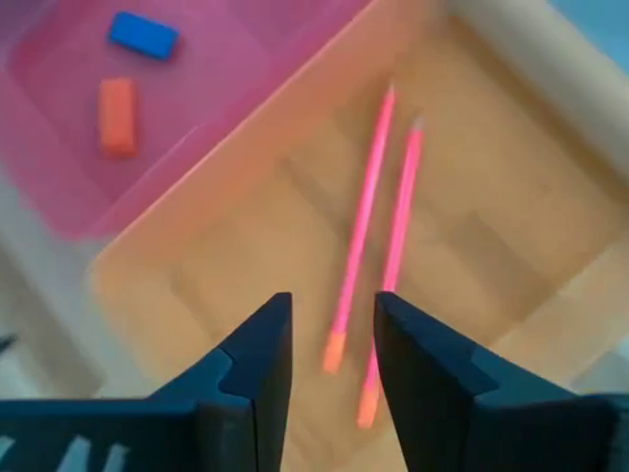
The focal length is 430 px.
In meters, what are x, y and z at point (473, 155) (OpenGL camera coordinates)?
(0.095, 0.048, -0.257)

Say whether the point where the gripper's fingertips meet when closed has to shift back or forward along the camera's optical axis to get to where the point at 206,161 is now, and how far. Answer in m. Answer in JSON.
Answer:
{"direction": "forward", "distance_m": 0.102}

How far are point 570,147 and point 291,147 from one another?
164mm

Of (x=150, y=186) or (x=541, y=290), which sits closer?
(x=541, y=290)

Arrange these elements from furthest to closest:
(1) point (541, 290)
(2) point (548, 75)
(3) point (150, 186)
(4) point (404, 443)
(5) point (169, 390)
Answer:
(3) point (150, 186) > (1) point (541, 290) > (2) point (548, 75) > (4) point (404, 443) > (5) point (169, 390)

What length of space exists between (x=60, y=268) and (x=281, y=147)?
17.3 centimetres

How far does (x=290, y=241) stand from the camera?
26.7 centimetres

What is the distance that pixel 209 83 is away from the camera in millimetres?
279

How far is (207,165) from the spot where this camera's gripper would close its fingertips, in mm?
134

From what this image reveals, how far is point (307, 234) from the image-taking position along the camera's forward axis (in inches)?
10.48

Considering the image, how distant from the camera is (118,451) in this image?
0.115ft

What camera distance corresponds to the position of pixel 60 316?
28.1 centimetres

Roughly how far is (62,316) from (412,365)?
10.97 inches

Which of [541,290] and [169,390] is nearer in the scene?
[169,390]

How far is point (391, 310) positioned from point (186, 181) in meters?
0.152

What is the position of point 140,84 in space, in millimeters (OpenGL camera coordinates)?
(-119, 104, -285)

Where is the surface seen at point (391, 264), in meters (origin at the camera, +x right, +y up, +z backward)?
(0.045, -0.017, -0.256)

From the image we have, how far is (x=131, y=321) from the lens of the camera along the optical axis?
0.277m

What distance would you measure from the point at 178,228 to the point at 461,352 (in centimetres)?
21.9

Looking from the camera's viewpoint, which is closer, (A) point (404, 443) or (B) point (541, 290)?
(A) point (404, 443)

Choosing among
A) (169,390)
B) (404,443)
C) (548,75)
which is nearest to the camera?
(169,390)

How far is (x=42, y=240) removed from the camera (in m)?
0.286

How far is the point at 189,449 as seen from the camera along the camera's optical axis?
35 millimetres

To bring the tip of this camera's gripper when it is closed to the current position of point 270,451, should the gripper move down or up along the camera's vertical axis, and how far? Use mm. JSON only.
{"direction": "down", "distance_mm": 18}

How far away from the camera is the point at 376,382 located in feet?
0.828

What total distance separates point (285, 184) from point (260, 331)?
0.641ft

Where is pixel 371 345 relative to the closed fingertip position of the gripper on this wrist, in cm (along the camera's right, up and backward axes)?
(2.8, -4.7, -14.9)
